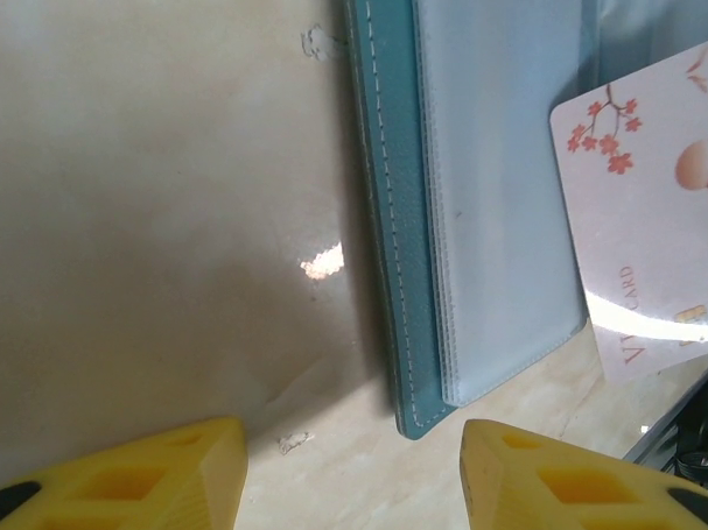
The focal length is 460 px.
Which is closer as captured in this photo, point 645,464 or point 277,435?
point 277,435

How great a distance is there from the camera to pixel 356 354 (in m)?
0.104

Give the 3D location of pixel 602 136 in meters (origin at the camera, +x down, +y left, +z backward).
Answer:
(-0.031, -0.060, -0.111)

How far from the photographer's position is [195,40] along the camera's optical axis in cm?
7.1

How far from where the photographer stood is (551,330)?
0.129 metres

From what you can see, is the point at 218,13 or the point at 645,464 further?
the point at 645,464

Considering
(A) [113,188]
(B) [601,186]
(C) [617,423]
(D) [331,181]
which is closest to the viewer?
(A) [113,188]

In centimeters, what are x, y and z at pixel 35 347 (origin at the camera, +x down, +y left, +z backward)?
(1.3, 4.9, -6.9)

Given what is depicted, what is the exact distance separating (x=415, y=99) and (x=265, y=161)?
0.098 ft

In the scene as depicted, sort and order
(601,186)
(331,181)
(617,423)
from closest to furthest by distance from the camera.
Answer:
(331,181)
(601,186)
(617,423)

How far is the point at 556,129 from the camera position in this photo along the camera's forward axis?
0.354 ft

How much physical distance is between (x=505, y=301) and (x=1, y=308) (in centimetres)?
10.1

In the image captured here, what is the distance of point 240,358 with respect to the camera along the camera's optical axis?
8.9cm

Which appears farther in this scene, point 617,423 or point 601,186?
point 617,423

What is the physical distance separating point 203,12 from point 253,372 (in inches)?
2.51

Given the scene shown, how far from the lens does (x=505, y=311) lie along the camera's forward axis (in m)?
0.115

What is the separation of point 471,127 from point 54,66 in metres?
0.072

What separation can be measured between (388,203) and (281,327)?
0.033 m

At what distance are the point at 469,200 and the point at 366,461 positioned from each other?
69 millimetres

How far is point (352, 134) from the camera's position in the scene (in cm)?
9.0

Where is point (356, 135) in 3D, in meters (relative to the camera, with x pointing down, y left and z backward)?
(-0.025, 0.000, -0.091)

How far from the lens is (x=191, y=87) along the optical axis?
7.2 centimetres

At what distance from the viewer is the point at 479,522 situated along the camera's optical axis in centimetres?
8.1
